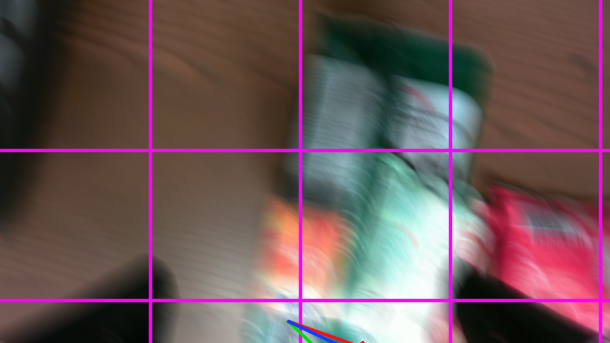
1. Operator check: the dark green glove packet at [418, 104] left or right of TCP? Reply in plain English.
Measured against the claw, the dark green glove packet at [418, 104] lies right.
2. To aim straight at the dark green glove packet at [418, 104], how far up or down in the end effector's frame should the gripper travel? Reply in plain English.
The up/down move of the end effector in its own frame that lines it up with the dark green glove packet at [418, 104] is 0.5 inches up.
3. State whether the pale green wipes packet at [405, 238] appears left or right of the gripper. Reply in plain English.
From the hand's current position, the pale green wipes packet at [405, 238] is to the right.
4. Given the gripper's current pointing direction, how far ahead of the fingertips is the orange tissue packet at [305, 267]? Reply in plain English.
Ignoring sideways offset, the orange tissue packet at [305, 267] is ahead of the fingertips along the approach axis by 3.3 inches.
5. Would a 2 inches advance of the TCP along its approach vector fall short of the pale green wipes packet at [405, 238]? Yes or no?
Yes
